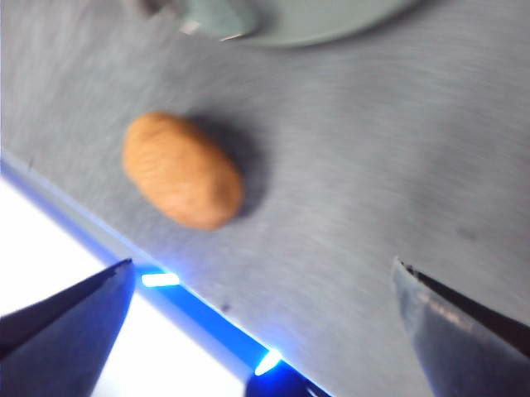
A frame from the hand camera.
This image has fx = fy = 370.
Q: How far forward is the orange-brown potato at (x=183, y=173), measured from the fingertips along where the gripper points?
A: 4.4 inches
Q: teleop check: sideways distance from claw to the orange-brown potato at (x=183, y=173)?
A: 2.2 inches to the left
